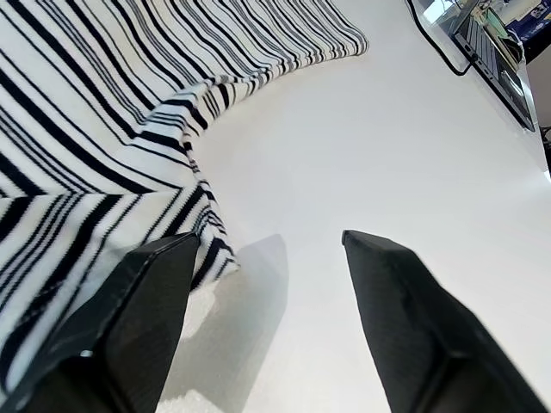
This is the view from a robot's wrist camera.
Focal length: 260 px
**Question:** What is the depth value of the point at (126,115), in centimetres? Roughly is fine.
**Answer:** about 12 centimetres

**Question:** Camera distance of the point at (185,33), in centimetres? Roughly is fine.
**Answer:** about 17 centimetres

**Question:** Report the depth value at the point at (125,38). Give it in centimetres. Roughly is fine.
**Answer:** about 14 centimetres

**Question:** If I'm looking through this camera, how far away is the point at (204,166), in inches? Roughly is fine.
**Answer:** about 5 inches

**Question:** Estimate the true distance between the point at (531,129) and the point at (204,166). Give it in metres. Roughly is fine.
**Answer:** about 0.65 metres

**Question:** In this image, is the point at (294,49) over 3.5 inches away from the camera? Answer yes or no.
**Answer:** yes

